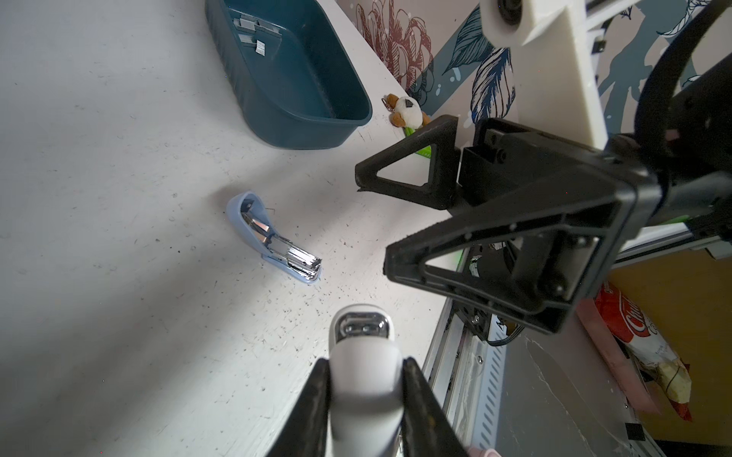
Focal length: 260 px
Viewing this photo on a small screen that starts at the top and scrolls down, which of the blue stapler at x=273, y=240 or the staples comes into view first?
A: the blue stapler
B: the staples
B: the staples
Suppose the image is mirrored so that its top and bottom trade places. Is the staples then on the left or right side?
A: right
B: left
B: left
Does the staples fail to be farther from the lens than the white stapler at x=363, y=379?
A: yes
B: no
B: no
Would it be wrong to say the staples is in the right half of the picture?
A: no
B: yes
B: yes
